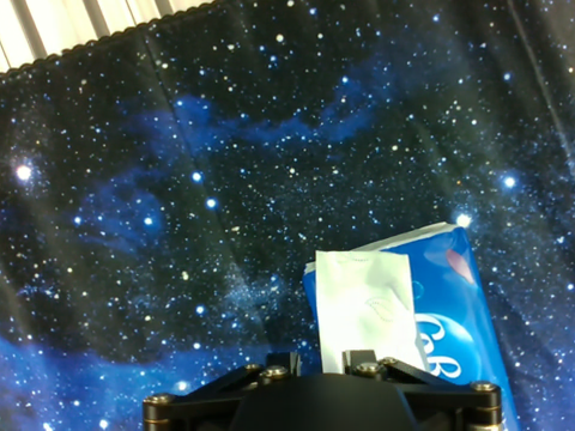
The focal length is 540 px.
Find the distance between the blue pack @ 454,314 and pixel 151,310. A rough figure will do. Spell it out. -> Eighteen centimetres
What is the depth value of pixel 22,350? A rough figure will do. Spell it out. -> Thirty-four centimetres
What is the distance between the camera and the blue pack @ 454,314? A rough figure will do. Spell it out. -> Twenty-nine centimetres
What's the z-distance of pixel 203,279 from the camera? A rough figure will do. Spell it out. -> Thirty-four centimetres
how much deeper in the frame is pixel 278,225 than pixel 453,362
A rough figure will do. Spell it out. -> Five centimetres
